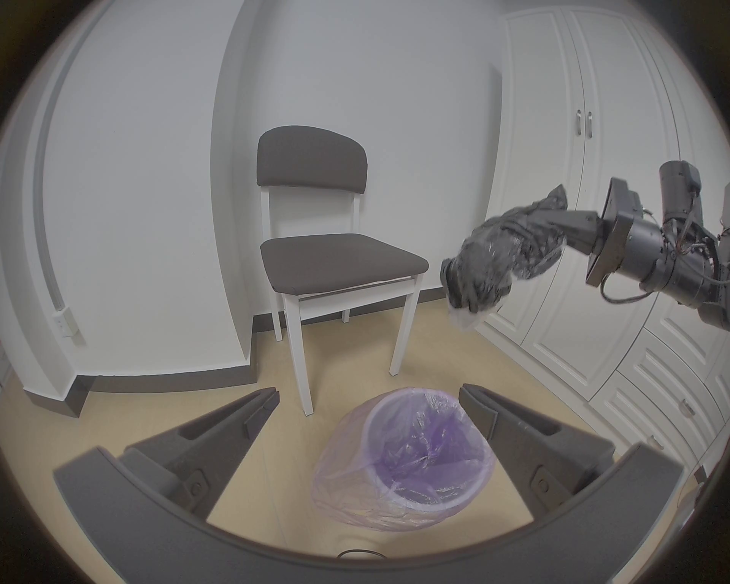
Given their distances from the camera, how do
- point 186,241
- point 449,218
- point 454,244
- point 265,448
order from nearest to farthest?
point 186,241
point 265,448
point 449,218
point 454,244

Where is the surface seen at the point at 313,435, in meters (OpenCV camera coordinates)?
(-0.140, 0.393, 0.463)

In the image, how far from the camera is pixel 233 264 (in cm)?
53.7

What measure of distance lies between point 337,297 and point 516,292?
0.80 metres

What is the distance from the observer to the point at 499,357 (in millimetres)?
796

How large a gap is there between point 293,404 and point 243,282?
483 millimetres

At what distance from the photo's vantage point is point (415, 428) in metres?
0.34

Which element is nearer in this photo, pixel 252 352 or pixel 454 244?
pixel 252 352

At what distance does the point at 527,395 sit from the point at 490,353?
0.27m

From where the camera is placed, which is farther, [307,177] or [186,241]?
[307,177]

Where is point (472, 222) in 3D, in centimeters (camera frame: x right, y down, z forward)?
(67.7, -44.0, 109.5)

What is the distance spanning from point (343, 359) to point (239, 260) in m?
0.54

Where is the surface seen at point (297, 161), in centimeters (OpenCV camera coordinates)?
(-20.6, -40.5, 51.6)

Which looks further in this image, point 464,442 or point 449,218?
point 449,218

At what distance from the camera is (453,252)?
1.14 metres

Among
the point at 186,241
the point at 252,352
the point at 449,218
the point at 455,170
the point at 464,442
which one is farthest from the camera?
the point at 449,218

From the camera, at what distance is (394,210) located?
0.84 meters

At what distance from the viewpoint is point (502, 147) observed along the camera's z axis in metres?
0.64

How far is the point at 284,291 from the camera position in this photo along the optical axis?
0.31 m

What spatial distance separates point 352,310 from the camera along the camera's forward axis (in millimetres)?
990

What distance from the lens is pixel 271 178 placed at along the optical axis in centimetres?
49.8

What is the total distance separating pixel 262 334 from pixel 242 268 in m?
0.31

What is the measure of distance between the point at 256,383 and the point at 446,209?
116.8cm
